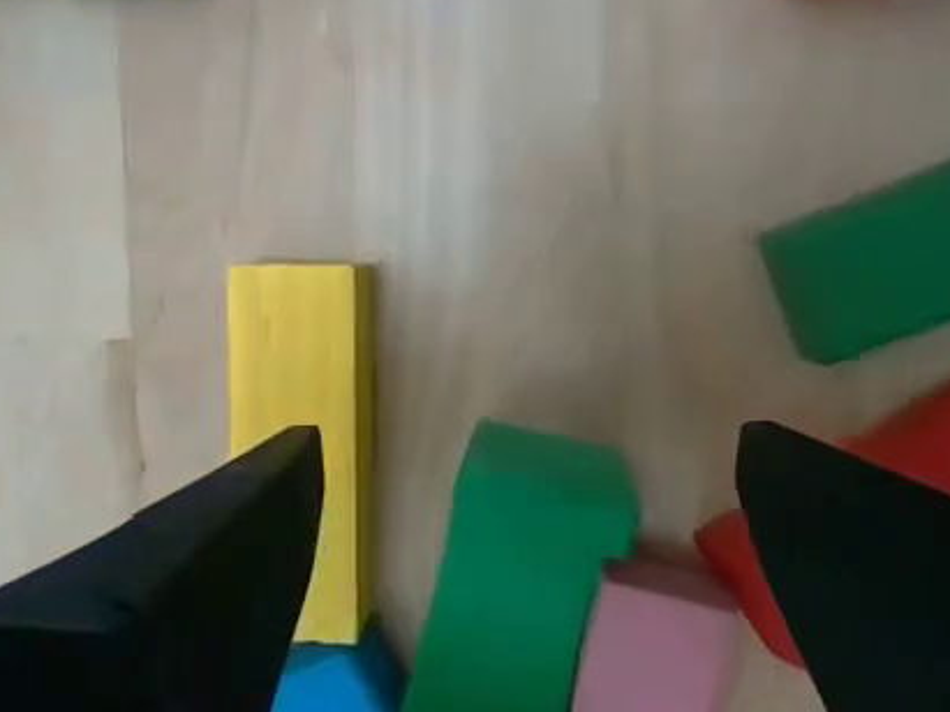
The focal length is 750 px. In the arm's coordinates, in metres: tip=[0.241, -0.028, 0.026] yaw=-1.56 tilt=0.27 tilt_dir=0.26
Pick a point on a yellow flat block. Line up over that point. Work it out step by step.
Yellow flat block: at (297, 343)
Going straight down, the gripper lands at: (526, 427)
Error right in the picture ≈ -0.040 m
Error up in the picture ≈ 0.017 m
Picture right, in the arm's axes = (cos(yaw), sin(yaw)) = (cos(-1.56), sin(-1.56)) = (0.011, -1.000)
Picture up, in the arm's axes = (-sin(yaw), cos(yaw)) = (1.000, 0.011)
Move = error right × picture right + error up × picture up = -0.040 × (0.011, -1.000) + 0.017 × (1.000, 0.011) = (0.017, 0.040) m
New position = tip + move = (0.241, -0.028) + (0.017, 0.040) = (0.258, 0.012) m
Length of the move = √(0.017² + 0.040²) = 0.043 m
Lined up before moving (within 0.02 m)? 0.043 ≥ 0.02, so no
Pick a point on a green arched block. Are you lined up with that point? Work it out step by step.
Green arched block: at (509, 576)
Going straight down, the gripper lands at: (526, 427)
Error right in the picture ≈ -0.002 m
Error up in the picture ≈ -0.024 m
Picture right, in the arm's axes = (cos(yaw), sin(yaw)) = (cos(-1.56), sin(-1.56)) = (0.011, -1.000)
Picture up, in the arm's axes = (-sin(yaw), cos(yaw)) = (1.000, 0.011)
Move = error right × picture right + error up × picture up = -0.002 × (0.011, -1.000) + (-0.024) × (1.000, 0.011) = (-0.024, 0.002) m
New position = tip + move = (0.241, -0.028) + (-0.024, 0.002) = (0.217, -0.026) m
Length of the move = √((-0.024)² + 0.002²) = 0.024 m
Lined up (within 0.02 m)? 0.024 ≥ 0.02, so no
